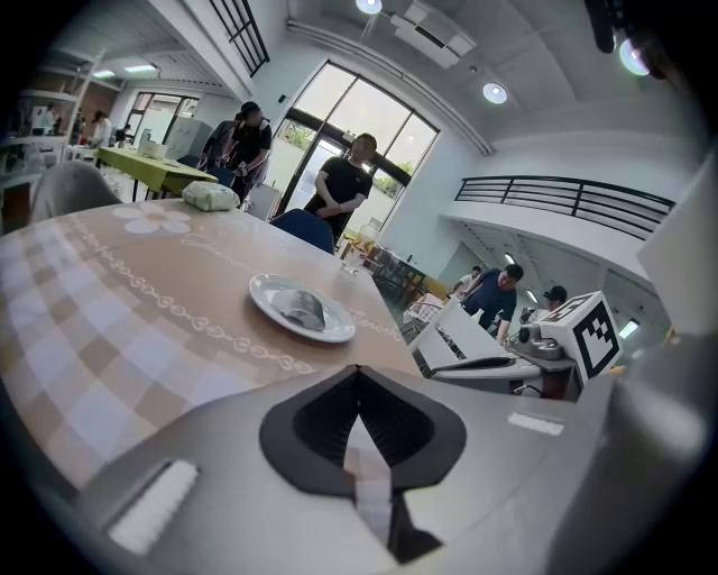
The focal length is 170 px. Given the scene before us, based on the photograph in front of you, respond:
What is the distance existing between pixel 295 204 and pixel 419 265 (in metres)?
3.393

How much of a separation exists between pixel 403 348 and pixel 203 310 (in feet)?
1.016

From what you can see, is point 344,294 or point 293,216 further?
point 293,216

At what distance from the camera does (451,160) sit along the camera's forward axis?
3.427 m

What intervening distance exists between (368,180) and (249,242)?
3.974ft

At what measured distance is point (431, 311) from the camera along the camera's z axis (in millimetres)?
1450

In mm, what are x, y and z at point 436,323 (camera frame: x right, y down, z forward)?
(281, 148, 584)

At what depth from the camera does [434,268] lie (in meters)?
4.366

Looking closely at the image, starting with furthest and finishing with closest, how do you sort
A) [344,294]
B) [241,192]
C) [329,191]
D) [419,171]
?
[419,171], [241,192], [329,191], [344,294]

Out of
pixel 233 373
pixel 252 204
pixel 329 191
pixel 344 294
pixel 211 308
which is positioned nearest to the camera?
pixel 233 373

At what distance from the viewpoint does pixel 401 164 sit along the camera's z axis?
3600 millimetres

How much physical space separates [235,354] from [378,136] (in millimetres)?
4749

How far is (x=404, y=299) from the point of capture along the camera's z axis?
12.376 ft

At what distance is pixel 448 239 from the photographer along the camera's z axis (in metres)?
4.106

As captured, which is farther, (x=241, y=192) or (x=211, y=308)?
(x=241, y=192)

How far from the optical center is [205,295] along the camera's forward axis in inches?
6.30

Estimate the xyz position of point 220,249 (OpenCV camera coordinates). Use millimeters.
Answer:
(-254, -62, 254)

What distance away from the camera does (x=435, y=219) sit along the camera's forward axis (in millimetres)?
3900

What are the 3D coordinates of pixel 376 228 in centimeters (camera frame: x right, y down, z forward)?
(5.0, -17.3, 51.5)

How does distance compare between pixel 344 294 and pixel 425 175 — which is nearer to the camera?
pixel 344 294

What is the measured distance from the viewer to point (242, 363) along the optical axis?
0.416 feet

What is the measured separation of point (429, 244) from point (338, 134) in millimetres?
3422

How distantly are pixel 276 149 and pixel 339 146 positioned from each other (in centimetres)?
142.5
